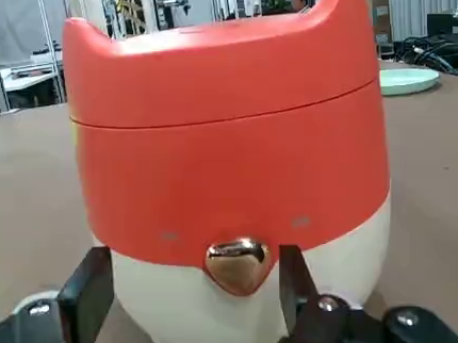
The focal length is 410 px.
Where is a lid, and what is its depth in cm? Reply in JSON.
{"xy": [225, 74], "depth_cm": 15.5}
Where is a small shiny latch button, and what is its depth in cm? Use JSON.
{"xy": [238, 265], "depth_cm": 16.5}
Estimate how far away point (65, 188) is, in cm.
53.2
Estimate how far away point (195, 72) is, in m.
0.155
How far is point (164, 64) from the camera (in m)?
0.157
